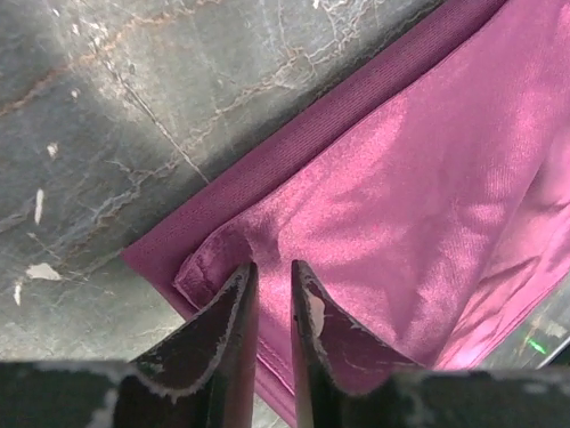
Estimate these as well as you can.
Query: how far forward along the tool axis is the cloth at (429, 185) relative to the finger tips
(in mm)
Result: Counting only the direction the gripper points, the cloth at (429, 185) is ahead of the jaw tips by 43 mm.
Query: State the lateral offset of the cloth at (429, 185) with respect to the gripper tips. (in mm)
Result: Laterally, the cloth at (429, 185) lies away from the gripper tips by 59 mm to the right.
